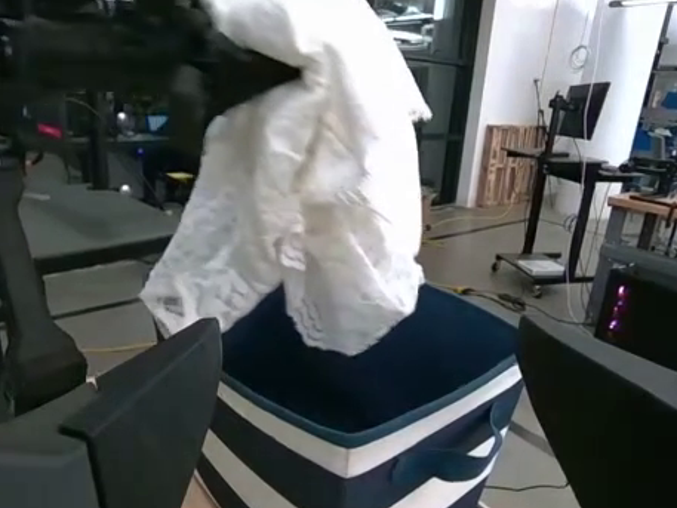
Query: I need to know: is the spot at 473,296 nearer the camera than the spot at 68,268 is?
Result: No.
Query: How far does the spot at 539,166 lie from the point of view of this shot? No need to be exact.
Result: 11 ft.
Query: How far does the spot at 68,268 sit from the spot at 178,28? No need to be exact.
Result: 3 ft.
